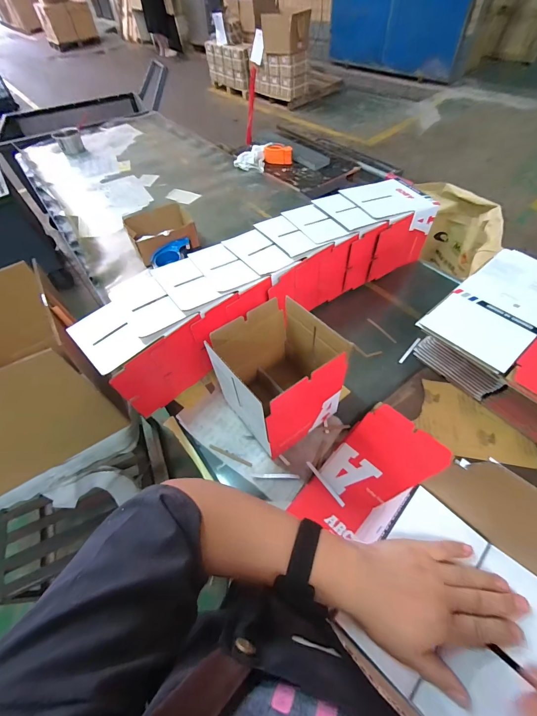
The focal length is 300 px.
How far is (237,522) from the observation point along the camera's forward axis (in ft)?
0.938

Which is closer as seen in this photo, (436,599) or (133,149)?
(436,599)

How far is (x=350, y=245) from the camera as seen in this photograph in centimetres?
73.3

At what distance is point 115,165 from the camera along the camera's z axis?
141.8 centimetres

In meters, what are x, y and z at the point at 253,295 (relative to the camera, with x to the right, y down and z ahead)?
(-0.031, -0.134, 0.654)

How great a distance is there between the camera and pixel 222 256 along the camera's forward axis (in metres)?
0.688

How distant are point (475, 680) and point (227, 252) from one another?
737 mm

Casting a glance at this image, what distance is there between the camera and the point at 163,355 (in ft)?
2.000

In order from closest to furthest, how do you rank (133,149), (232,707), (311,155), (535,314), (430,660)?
(232,707), (430,660), (535,314), (311,155), (133,149)

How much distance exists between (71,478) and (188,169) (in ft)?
4.278

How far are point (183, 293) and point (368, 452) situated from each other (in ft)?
1.577

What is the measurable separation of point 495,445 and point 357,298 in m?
0.456

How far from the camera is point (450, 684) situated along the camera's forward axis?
0.264m

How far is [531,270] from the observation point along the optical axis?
661 mm

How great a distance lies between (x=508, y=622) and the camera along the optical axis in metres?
0.289

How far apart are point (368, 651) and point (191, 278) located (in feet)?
2.069

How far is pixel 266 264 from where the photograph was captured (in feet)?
2.191

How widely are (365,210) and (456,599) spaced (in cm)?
75.6

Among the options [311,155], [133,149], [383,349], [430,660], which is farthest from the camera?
[133,149]

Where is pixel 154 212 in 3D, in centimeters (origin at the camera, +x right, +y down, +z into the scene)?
(-37.5, -47.7, 100.1)

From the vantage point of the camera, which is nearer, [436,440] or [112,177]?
[436,440]

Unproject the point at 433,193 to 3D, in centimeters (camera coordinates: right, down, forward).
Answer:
(69.1, -68.7, 127.1)

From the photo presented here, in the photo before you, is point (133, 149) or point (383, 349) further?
point (133, 149)
